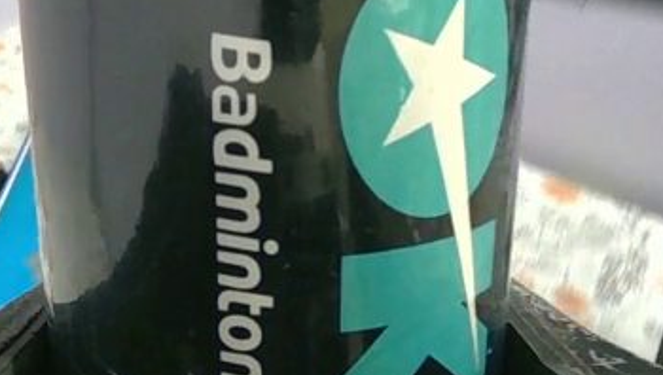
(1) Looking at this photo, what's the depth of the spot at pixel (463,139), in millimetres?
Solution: 87 millimetres.
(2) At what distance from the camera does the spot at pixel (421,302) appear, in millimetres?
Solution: 89 millimetres.
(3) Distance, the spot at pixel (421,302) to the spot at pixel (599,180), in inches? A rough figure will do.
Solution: 30 inches.
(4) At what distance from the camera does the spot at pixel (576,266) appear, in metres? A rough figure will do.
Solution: 0.69 metres.
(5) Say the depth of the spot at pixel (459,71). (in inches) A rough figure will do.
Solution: 3 inches.
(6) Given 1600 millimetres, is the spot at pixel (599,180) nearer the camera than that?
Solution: Yes.
